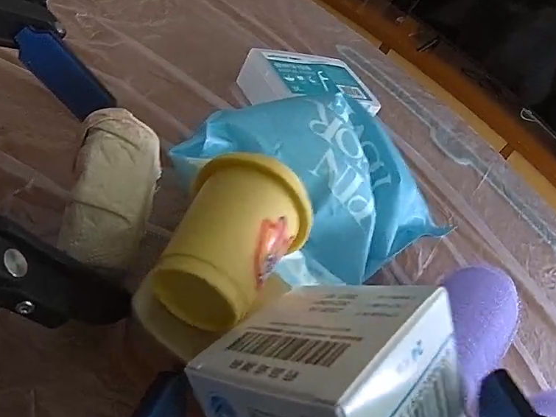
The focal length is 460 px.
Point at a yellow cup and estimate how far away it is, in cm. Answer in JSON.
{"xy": [224, 219], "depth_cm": 10.3}
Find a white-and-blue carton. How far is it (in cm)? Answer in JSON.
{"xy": [269, 74], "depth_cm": 22.2}
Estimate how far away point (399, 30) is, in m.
1.603
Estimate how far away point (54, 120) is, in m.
0.156
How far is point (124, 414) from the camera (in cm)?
11.2
